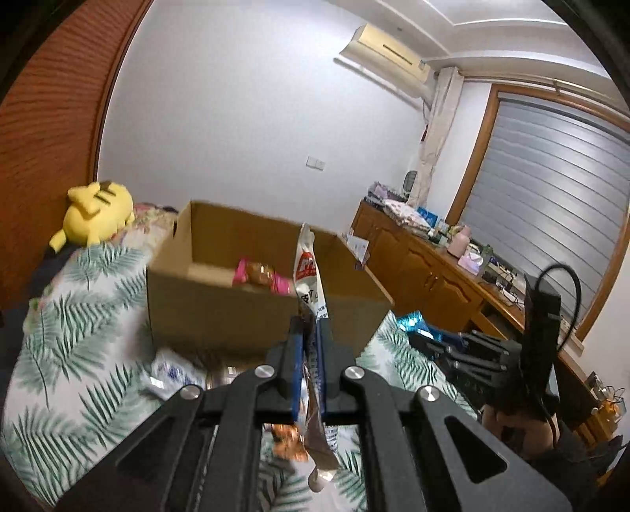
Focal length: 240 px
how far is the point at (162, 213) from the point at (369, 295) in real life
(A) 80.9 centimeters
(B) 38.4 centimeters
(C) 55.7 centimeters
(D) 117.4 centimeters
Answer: (D)
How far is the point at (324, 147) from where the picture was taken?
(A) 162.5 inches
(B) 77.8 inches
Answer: (B)
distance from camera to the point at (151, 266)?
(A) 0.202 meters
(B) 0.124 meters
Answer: (A)
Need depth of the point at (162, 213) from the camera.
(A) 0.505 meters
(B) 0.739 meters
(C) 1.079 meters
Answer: (C)
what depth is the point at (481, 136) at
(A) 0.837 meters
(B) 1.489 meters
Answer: (B)
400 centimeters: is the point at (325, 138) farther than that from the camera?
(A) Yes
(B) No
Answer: (B)
